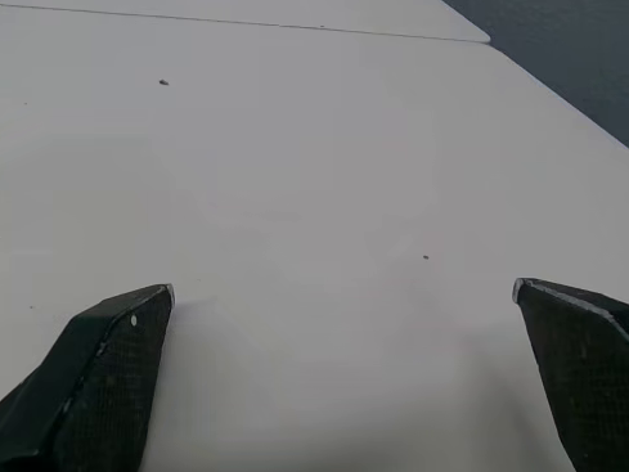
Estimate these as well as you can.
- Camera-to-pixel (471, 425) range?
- 10.3 cm
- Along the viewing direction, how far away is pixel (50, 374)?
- 6.2 cm
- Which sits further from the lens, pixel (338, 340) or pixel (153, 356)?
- Pixel (338, 340)
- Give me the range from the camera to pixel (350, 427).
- 9.8 cm
